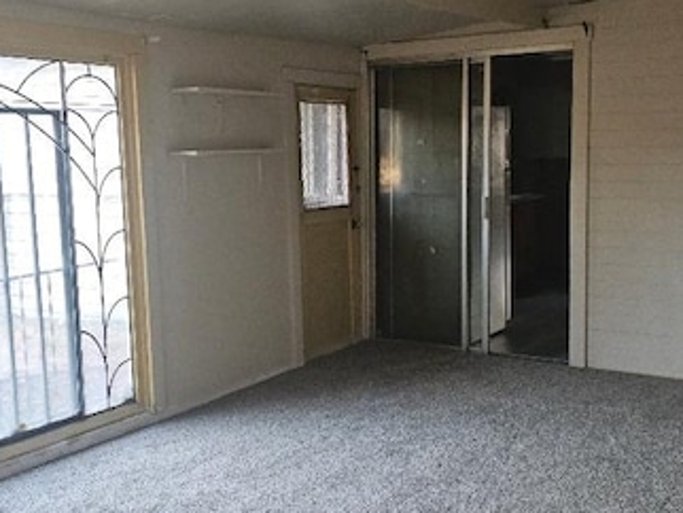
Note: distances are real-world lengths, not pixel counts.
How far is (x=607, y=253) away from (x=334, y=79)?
2118 mm

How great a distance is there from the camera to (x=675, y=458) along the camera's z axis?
3.70 m

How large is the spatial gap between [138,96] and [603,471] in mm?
2820

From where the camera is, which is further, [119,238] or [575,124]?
[575,124]

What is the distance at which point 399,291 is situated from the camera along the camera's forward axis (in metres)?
6.09

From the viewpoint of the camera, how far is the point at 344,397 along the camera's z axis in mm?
4767

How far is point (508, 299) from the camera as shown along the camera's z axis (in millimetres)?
6302

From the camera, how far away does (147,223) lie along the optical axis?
4.36 metres

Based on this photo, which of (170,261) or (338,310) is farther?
(338,310)

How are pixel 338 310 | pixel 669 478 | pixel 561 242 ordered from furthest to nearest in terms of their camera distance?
pixel 561 242, pixel 338 310, pixel 669 478

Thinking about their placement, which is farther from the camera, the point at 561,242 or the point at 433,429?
the point at 561,242

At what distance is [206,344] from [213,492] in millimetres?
1386

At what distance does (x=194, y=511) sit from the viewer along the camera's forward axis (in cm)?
332

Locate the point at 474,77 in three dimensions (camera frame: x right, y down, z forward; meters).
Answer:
(0.88, -1.18, 5.55)

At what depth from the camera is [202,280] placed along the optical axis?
4.74 meters

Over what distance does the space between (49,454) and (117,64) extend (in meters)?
1.88

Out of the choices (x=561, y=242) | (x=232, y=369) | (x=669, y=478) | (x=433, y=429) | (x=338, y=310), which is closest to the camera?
(x=669, y=478)

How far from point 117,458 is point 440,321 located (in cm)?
267

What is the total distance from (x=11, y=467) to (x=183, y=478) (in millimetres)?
776

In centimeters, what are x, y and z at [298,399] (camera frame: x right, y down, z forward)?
(-24, 80, 476)

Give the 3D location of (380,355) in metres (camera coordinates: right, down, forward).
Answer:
(0.27, 0.67, 5.73)

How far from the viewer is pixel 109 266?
14.2ft

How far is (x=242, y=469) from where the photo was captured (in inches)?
147
